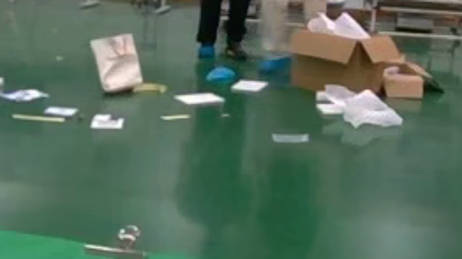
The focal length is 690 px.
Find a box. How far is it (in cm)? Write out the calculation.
Position in the image: (323, 59)
Edges: (291, 60), (397, 60)
Size in pixels = 397 - 291 = 106 px
Physical size ≈ 66.5 cm
Distance = focal length * physical size / size in pixels = 690 * 66.5 / 106 = 432.9 cm
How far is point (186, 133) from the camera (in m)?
3.518
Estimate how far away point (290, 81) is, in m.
4.543
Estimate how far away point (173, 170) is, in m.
3.072
